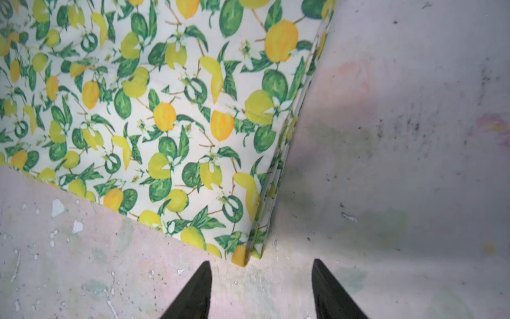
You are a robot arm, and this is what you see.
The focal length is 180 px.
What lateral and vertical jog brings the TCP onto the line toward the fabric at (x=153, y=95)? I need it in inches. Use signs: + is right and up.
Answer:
[-3.4, 2.7]
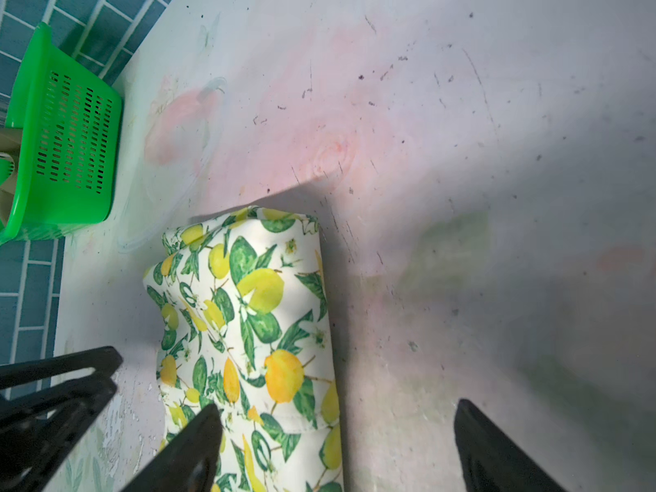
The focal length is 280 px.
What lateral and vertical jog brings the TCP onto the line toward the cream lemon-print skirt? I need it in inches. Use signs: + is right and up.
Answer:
[-2.2, 0.0]
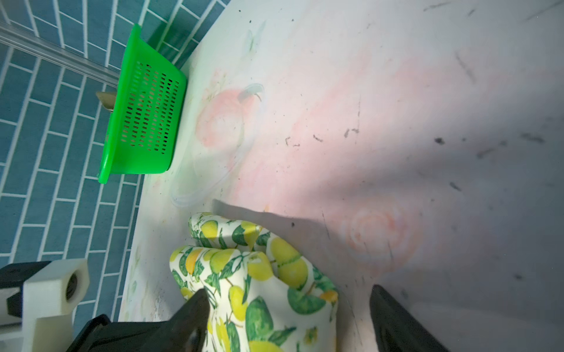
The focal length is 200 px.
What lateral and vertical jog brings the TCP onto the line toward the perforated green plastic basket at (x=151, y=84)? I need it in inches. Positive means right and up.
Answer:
[-9.4, 2.9]
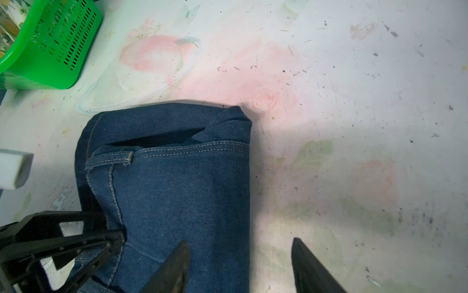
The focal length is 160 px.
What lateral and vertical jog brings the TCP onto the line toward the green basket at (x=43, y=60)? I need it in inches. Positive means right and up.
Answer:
[-13.7, 3.6]
